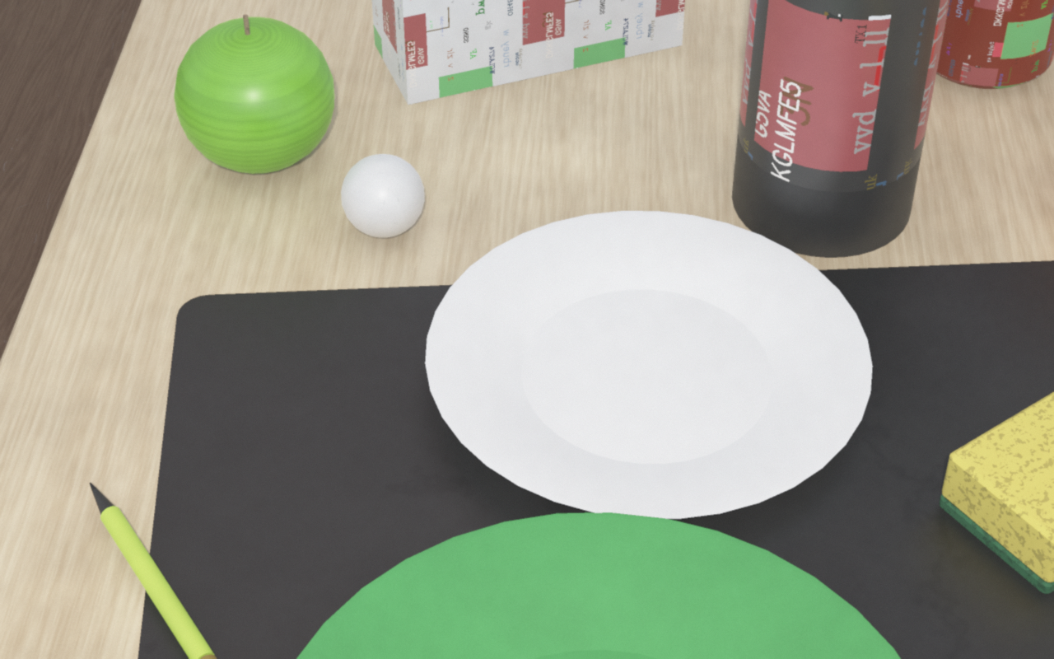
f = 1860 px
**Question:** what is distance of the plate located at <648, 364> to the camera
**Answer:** Its depth is about 82.4 cm.

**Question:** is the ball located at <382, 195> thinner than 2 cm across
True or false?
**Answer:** false

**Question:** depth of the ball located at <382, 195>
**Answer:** Its depth is about 86.8 cm.

